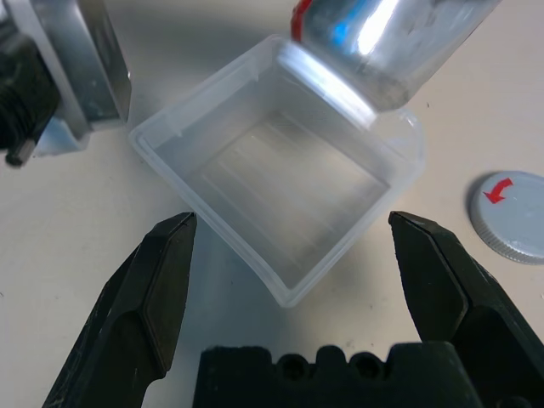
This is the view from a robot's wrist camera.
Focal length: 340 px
Quick check: how far is the box at <280, 183> from point <496, 104>?
A: 6 inches
B: 11 inches
C: 2 inches
D: 3 inches
A
Quick check: how far is point <348, 212> from point <38, 244>?
A: 3 inches
B: 7 inches
C: 5 inches
B
Quick check: how far is point <475, 184> from point <26, 190>?
A: 6 inches
B: 11 inches
B
